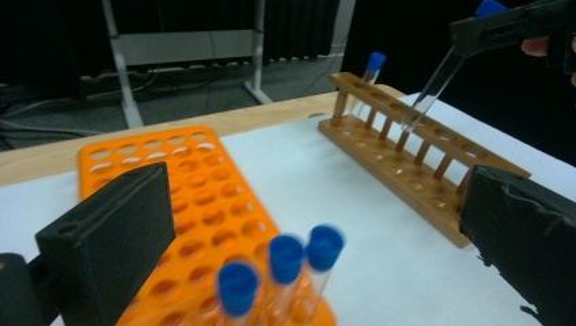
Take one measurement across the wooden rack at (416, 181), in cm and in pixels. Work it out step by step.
Real size ≈ 8.9 cm
Edge pixels: (393, 191), (433, 120)
Size in pixels = √((433 − 393)² + (191 − 120)²) = 81 px
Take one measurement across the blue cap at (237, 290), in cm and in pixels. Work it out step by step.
Real size ≈ 1.4 cm
Edge pixels: (218, 290), (256, 290)
Size in pixels = 256 − 218 = 38 px
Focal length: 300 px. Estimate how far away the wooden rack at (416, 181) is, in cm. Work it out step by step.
Depth = focal length × real size / size in pixels = 300 × 8.9 / 81 = 33.0 cm
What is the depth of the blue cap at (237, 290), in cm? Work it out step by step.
Depth = focal length × real size / size in pixels = 300 × 1.4 / 38 = 11.1 cm
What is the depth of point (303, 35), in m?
2.454
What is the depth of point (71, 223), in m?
0.055
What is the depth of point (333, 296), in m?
0.235
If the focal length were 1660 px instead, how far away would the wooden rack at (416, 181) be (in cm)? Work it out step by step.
Depth = focal length × real size / size in pixels = 1660 × 8.9 / 81 = 182.4 cm
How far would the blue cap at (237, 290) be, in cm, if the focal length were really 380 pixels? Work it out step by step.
Depth = focal length × real size / size in pixels = 380 × 1.4 / 38 = 14.0 cm
